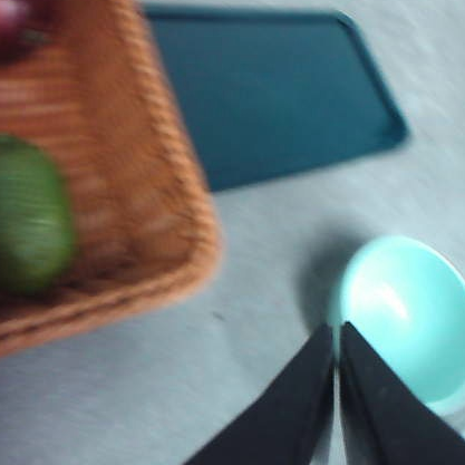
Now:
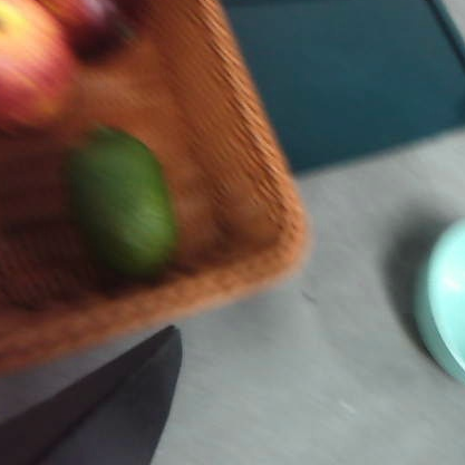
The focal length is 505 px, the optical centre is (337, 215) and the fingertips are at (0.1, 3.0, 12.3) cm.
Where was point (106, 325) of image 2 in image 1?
out of view
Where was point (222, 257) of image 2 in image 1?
[124, 274]
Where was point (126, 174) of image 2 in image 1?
[20, 182]
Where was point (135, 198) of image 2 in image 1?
[28, 209]
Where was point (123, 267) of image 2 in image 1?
[9, 284]
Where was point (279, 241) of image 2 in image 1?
[189, 258]
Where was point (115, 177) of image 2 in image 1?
[7, 186]
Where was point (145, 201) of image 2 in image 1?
[40, 213]
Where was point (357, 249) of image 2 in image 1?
[271, 266]
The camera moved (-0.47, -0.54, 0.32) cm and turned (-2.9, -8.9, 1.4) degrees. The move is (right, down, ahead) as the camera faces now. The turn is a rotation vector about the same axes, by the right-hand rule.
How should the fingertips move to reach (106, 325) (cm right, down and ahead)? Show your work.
Match in image 1: out of view, so can't triangulate
Estimated depth: about 25.1 cm
Right of the camera = (x - centre x) * depth / focal length = (106 - 337) * 25.1 / 505 = -11.5 cm
Down from the camera = (y - centre y) * depth / focal length = (325 - 215) * 25.1 / 505 = 5.5 cm
From the fingertips = (right, down, depth) - fingertips = (-11.5, 5.5, 25.1) - (0.1, 3.0, 12.3) = (-11.6, 2.5, 12.8) cm
Is that point where the fingertips would close? no
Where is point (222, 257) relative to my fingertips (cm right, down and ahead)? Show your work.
Match in image 1: (124, 274)
Lens distortion: small
Corrected for the turn = (124, 274) rotated by (2.9, 8.9, -1.4) degrees = (213, 250)
Disparity in x = 213 - 222 = -9 px, too small to triangulate
Estimated depth: about 32.1 cm
Right of the camera = (x - centre x) * depth / focal length = (222 - 337) * 32.1 / 505 = -7.3 cm
Down from the camera = (y - centre y) * depth / focal length = (257 - 215) * 32.1 / 505 = 2.7 cm
From the fingertips = (right, down, depth) - fingertips = (-7.3, 2.7, 32.1) - (0.1, 3.0, 12.3) = (-7.4, -0.3, 19.8) cm
Is that point where the fingertips would close? no
